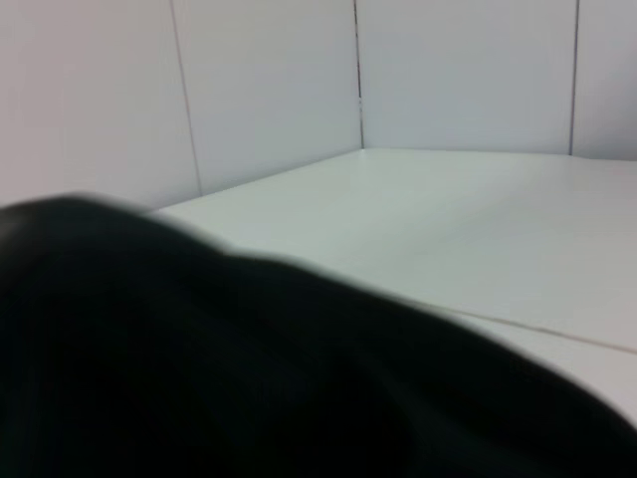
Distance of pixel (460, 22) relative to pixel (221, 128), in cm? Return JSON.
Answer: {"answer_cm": 43.3}
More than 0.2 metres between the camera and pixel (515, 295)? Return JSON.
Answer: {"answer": true}
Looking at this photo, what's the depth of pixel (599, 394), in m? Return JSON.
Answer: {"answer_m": 0.338}
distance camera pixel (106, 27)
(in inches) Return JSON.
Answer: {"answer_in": 30.9}
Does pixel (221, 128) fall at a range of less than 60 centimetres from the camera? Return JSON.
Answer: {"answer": false}
